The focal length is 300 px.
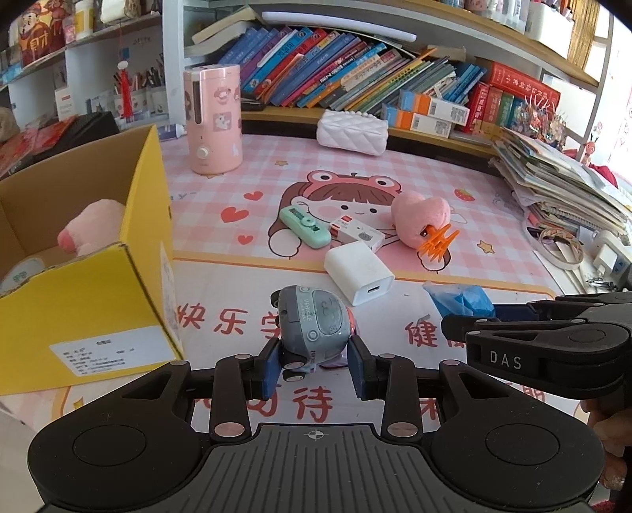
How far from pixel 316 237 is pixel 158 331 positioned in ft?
0.604

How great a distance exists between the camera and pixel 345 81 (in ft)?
1.780

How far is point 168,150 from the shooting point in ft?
1.571

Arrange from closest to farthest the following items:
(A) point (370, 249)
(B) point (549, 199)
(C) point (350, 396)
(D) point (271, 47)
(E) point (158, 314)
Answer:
(E) point (158, 314) < (C) point (350, 396) < (A) point (370, 249) < (B) point (549, 199) < (D) point (271, 47)

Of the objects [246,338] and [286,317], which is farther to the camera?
[246,338]

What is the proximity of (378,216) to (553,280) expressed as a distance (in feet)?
0.873

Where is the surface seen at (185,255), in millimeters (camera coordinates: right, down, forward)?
(-139, -18, 287)

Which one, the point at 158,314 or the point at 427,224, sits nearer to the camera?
the point at 158,314

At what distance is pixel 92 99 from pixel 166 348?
0.908 metres

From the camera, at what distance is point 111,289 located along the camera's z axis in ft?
0.428

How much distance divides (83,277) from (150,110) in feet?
2.666

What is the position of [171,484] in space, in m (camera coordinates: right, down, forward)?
(-0.028, 0.040, 0.040)

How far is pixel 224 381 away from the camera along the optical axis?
8.2 centimetres

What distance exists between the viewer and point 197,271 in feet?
0.894

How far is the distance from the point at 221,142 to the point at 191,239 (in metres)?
0.171

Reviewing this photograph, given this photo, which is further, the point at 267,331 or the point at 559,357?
the point at 267,331

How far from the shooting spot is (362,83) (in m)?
0.543

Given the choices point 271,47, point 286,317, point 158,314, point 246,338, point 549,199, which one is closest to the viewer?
point 286,317

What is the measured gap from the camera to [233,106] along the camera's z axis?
0.359 m

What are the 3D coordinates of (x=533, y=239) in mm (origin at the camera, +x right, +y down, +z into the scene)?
(328, -51, 360)

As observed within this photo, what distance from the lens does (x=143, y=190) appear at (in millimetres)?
177

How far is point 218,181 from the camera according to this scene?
40.0cm

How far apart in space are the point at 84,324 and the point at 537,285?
45.4 cm
